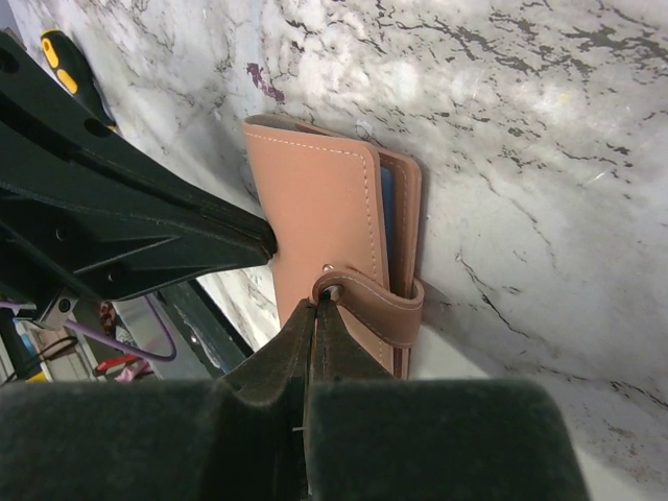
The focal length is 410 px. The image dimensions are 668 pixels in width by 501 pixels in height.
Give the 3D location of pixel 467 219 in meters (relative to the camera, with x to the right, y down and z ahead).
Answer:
(0.036, -0.009, 0.114)

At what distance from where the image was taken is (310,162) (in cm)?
13.0

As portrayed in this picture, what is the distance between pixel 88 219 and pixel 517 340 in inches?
6.40

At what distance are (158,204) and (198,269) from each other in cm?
3.7

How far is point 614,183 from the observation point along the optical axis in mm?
83

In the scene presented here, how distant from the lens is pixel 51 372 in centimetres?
201.9

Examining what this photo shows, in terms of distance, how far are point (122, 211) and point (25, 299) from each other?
63 millimetres

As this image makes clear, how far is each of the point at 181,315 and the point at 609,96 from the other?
0.435 metres

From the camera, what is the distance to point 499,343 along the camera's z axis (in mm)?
123

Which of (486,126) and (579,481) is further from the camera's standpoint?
(486,126)

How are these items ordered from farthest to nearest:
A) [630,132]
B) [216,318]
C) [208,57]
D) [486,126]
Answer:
1. [216,318]
2. [208,57]
3. [486,126]
4. [630,132]

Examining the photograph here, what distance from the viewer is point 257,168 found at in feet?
0.514

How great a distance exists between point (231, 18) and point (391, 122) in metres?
0.087

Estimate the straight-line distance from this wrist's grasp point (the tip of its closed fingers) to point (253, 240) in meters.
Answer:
0.043

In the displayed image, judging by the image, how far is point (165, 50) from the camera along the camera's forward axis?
21.3 cm

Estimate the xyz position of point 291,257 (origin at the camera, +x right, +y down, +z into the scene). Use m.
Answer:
(-0.019, 0.002, 0.170)

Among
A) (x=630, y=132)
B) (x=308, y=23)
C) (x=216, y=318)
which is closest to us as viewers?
(x=630, y=132)

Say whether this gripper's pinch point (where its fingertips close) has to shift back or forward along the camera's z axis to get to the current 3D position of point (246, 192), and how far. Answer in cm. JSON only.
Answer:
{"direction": "forward", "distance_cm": 6.0}

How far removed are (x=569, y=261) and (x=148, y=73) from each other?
24.9 centimetres

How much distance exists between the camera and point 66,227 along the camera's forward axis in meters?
0.163

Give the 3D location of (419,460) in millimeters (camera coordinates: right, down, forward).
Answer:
(6, 15, 29)

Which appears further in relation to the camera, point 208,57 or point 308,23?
point 208,57

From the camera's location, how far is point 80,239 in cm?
16.8

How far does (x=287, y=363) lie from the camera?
8.7cm

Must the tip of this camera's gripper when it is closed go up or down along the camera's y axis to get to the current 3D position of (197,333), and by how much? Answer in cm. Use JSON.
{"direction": "down", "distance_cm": 6.2}

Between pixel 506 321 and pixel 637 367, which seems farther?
pixel 506 321

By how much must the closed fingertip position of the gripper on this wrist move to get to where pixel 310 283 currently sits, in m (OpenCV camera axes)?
(-0.005, -0.007, 0.017)
